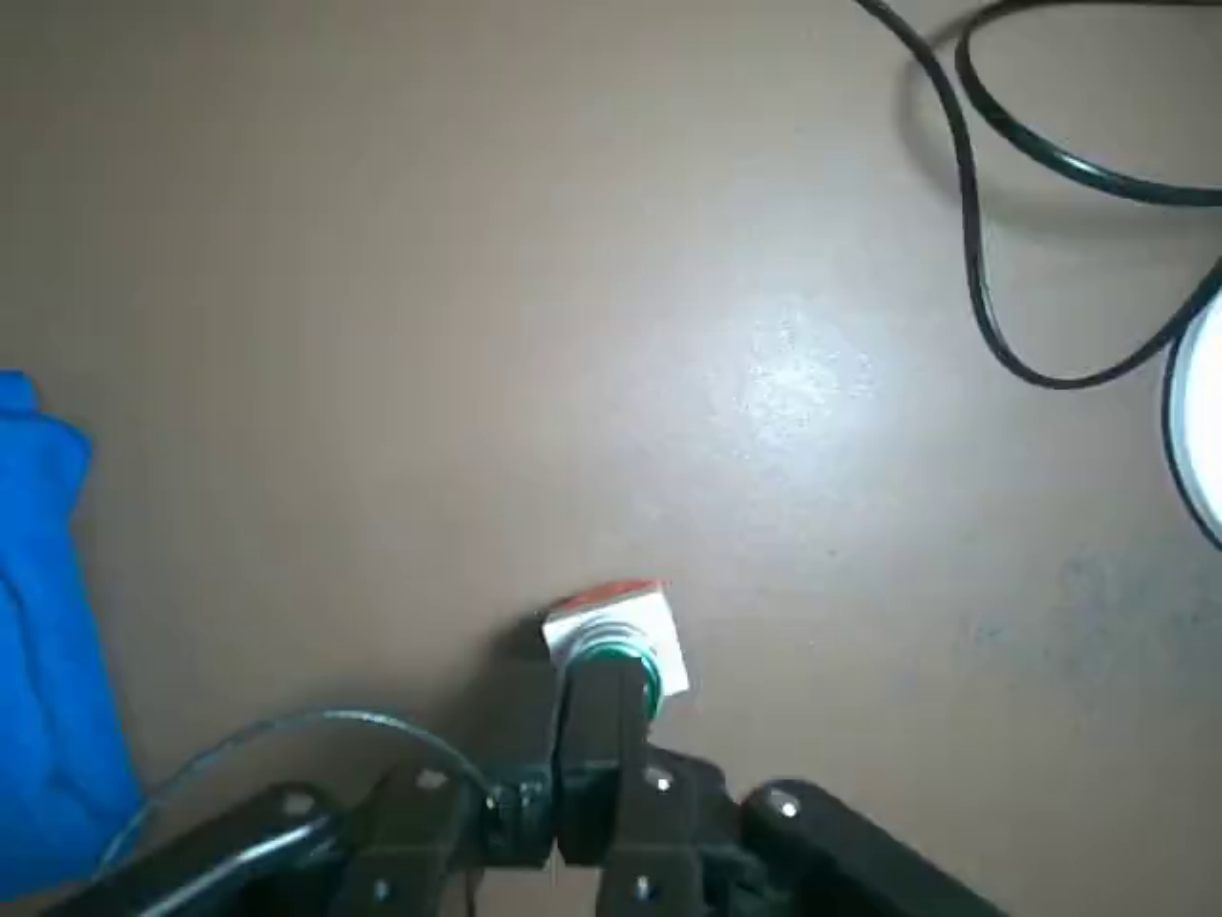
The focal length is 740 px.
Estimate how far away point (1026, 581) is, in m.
0.259
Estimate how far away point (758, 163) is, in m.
0.253
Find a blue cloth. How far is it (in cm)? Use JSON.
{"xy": [69, 791], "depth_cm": 24.3}
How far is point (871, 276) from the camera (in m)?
0.255
